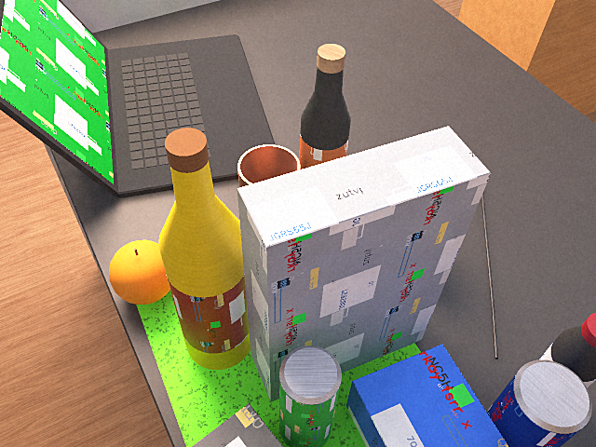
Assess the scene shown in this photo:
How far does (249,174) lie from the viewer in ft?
2.367

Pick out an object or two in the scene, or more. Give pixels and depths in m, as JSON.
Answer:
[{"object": "can", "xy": [308, 396], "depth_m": 0.461}, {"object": "bottle", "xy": [204, 258], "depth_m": 0.465}]

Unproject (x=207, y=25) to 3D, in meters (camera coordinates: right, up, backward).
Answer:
(-0.169, 0.368, -1.046)

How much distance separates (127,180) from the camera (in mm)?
778

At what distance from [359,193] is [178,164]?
0.438ft

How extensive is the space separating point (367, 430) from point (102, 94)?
2.063 feet

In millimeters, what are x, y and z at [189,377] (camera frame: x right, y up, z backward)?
(-118, -167, -609)

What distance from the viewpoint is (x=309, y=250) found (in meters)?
0.407

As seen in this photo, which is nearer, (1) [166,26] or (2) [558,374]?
(2) [558,374]

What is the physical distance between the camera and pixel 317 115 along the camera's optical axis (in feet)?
2.119

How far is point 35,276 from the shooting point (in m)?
1.477

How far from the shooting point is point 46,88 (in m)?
0.716

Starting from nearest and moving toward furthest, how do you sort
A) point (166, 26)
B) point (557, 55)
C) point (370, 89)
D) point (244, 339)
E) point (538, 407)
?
1. point (538, 407)
2. point (244, 339)
3. point (370, 89)
4. point (166, 26)
5. point (557, 55)

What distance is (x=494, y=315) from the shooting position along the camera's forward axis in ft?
2.188

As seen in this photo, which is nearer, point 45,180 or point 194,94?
point 194,94

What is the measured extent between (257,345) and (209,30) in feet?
2.251

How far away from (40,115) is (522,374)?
1.963ft

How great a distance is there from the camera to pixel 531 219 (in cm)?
76.8
